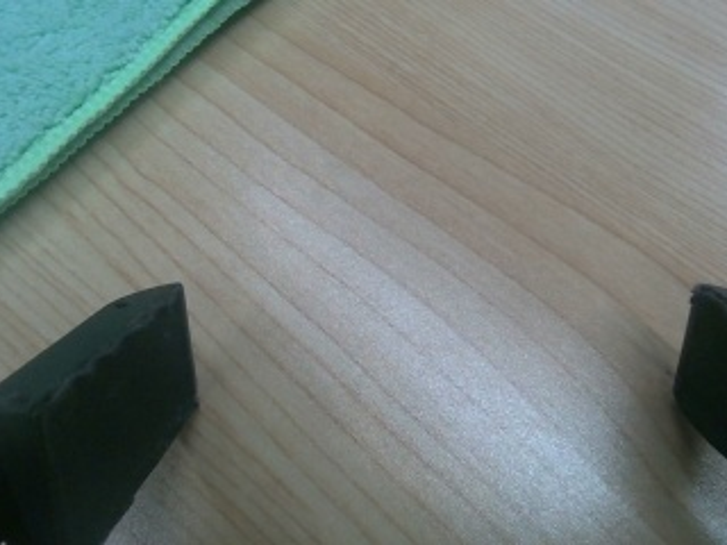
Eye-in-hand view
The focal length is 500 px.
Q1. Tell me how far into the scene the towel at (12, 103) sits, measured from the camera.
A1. About 13 centimetres.

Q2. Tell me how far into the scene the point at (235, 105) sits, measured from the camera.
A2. About 13 centimetres.

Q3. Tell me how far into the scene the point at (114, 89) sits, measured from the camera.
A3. About 13 centimetres.

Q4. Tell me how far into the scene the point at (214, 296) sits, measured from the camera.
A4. About 11 centimetres.

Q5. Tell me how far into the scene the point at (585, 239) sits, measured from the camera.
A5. About 11 centimetres.

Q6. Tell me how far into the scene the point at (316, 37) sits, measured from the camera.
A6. About 14 centimetres.

